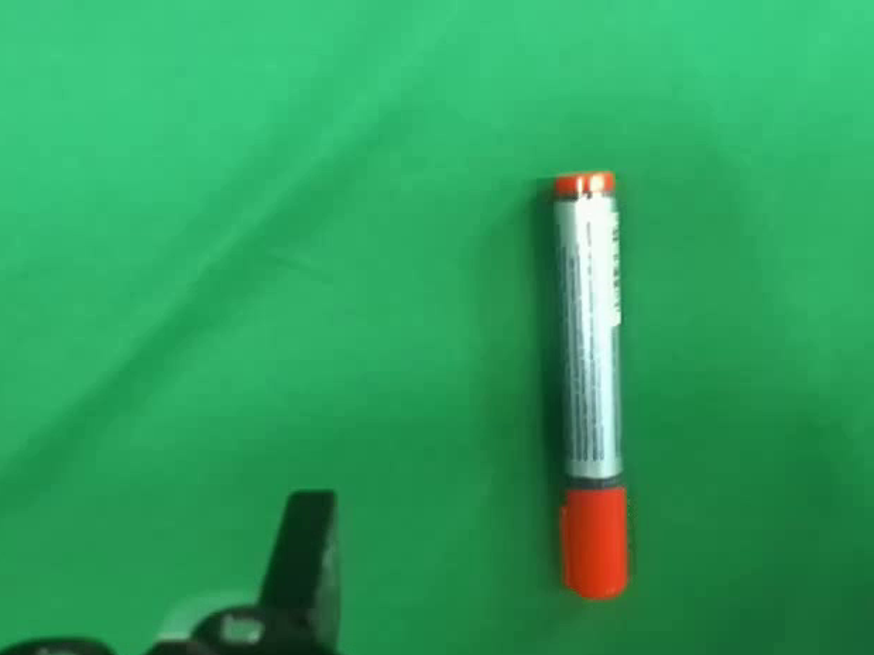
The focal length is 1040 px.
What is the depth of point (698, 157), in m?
0.306
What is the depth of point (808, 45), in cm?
30.3
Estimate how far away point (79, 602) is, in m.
0.316
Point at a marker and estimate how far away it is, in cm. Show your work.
Location: (596, 555)
Opposite edges: (583, 172), (596, 597)
Span in pixels = √((596 - 583)² + (597 - 172)²) = 425 px
Real span ≈ 12.6 cm
Distance = focal length × real span / span in pixels = 1040 × 12.6 / 425 = 30.8 cm
